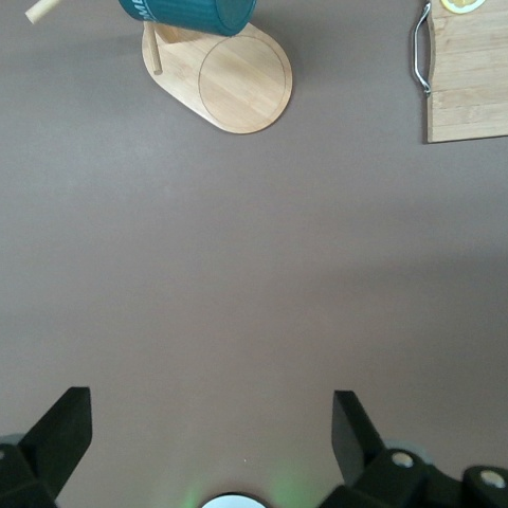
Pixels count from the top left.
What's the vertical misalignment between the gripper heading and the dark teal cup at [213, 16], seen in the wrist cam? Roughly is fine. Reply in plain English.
Seen from the wrist camera, the dark teal cup at [213, 16] sits off the gripper axis vertically, at 23 centimeters up.
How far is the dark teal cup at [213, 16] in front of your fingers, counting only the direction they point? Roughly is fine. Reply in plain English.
The forward offset of the dark teal cup at [213, 16] from the gripper's fingertips along the approach axis is 17 centimeters.
